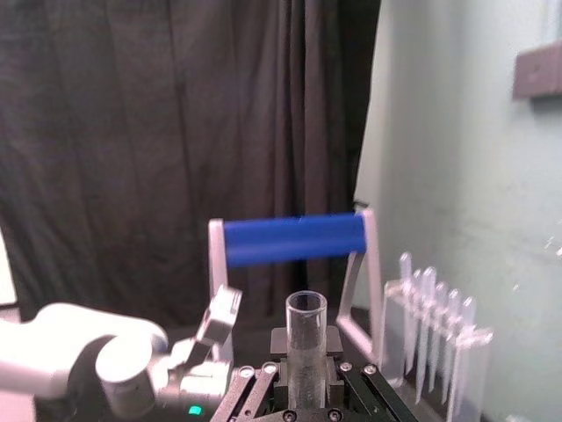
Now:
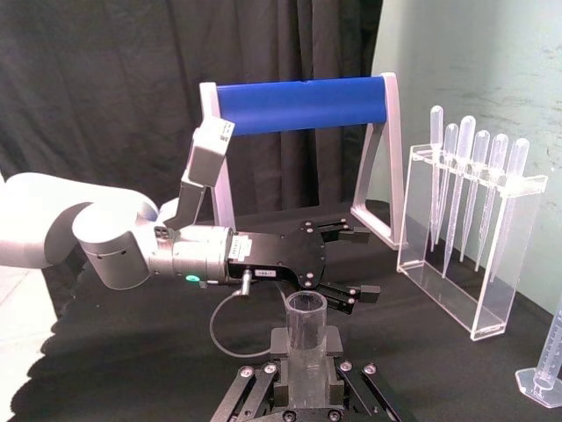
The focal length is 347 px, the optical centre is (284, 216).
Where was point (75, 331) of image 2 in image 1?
out of view
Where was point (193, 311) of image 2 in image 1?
out of view
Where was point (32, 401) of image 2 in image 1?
out of view
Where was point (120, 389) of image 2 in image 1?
out of view
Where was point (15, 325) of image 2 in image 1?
out of view
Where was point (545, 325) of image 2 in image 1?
out of view
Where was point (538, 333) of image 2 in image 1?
out of view
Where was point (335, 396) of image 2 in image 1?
on the gripper
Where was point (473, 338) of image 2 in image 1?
out of view
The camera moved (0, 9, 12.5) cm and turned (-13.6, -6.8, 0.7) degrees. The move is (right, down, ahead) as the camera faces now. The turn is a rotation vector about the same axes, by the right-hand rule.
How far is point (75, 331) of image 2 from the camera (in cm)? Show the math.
Same point in image 1: out of view, so can't triangulate
Estimated depth ≈ 42.9 cm
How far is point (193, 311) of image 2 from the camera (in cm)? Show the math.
Same point in image 1: out of view, so can't triangulate
Estimated depth ≈ 45.4 cm
